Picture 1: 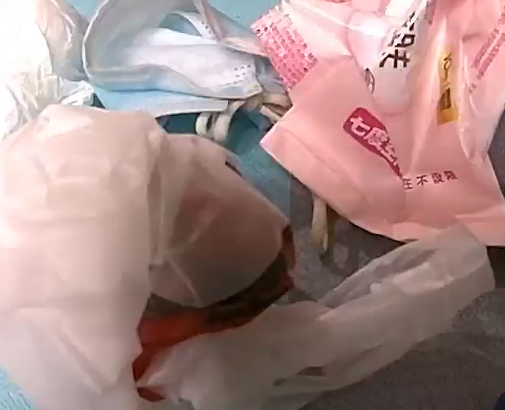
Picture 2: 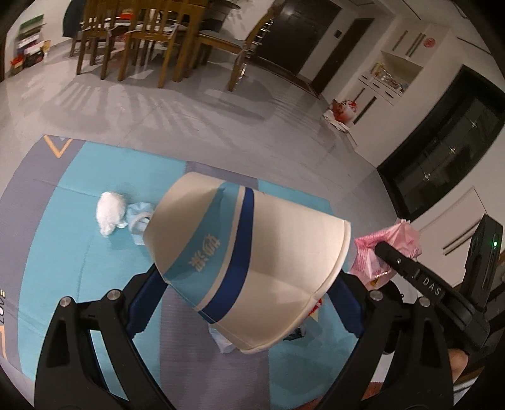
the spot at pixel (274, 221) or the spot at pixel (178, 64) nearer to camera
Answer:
the spot at pixel (274, 221)
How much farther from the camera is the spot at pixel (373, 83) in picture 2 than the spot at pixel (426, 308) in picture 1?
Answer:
174 cm
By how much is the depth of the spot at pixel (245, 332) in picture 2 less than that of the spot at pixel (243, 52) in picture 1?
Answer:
9 cm
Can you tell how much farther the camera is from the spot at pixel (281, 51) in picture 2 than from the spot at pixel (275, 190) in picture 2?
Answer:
274 cm
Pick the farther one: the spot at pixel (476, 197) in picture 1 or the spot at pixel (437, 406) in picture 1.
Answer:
the spot at pixel (476, 197) in picture 1
